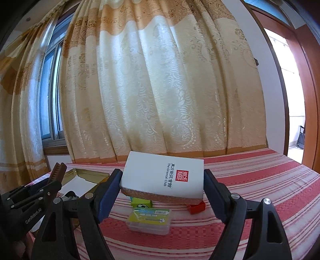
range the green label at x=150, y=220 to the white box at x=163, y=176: 5.3 in
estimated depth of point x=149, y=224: 6.7 in
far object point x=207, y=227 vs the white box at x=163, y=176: Point x=207, y=227
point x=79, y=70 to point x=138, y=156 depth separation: 14.1 in
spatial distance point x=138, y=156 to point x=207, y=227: 7.2 in
